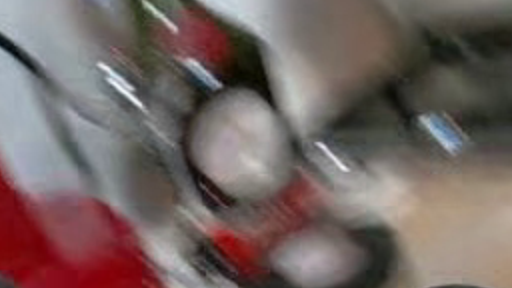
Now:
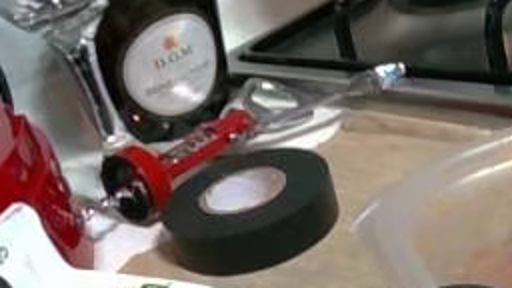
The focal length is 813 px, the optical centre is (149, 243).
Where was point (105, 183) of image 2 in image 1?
[189, 256]
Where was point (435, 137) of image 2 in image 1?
[492, 184]
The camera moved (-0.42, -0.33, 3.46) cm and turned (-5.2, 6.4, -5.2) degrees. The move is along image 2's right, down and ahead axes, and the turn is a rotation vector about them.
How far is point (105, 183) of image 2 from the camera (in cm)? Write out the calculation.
Same point in image 1: (189, 256)
Lens distortion: small
With the camera's turn undone = (189, 256) rotated by (5.2, -6.4, 5.2) degrees = (100, 182)
Shift in x = 100 - 105 = -5 px, too small to triangulate
Depth: about 38.9 cm
